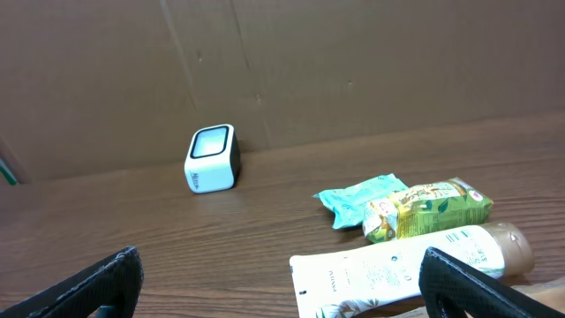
From the lens, the spot at pixel (97, 287) is about 7.3 cm away.
The scene depth at the spot at pixel (312, 181) is 49.2 cm.
The spot at pixel (250, 268) has a depth from the camera of 34.5 cm.
Between the spot at pixel (47, 103) and the spot at pixel (344, 187), the lens is nearest to the spot at pixel (344, 187).
Of the two, the spot at pixel (406, 187) and the spot at pixel (292, 101), the one nearest the camera is the spot at pixel (406, 187).
The Euclidean distance from the spot at pixel (292, 101) to the spot at pixel (344, 187) measures 24.1 cm.
